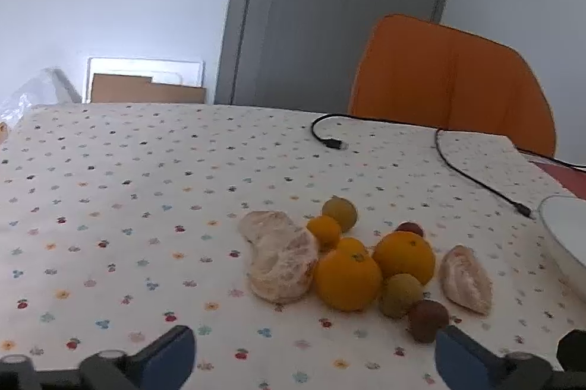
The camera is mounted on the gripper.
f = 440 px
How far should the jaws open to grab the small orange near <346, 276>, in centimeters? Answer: 3.9 cm.
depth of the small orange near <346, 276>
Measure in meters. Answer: 0.248 m.
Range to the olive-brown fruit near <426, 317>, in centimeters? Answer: 24.0 cm.
